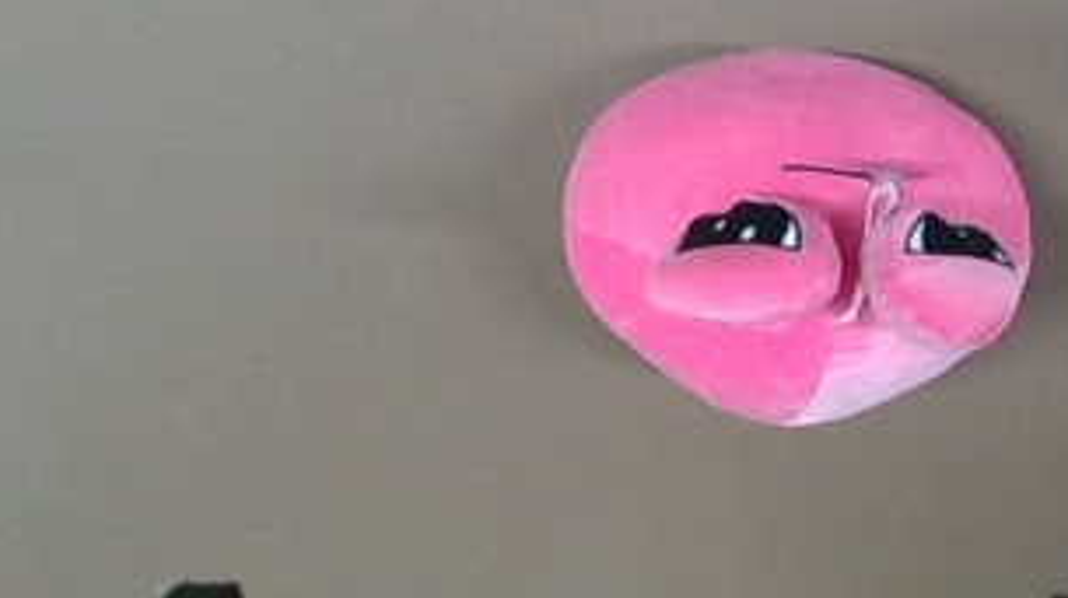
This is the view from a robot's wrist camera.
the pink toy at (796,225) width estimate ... 7 in
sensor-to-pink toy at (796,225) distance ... 18 in
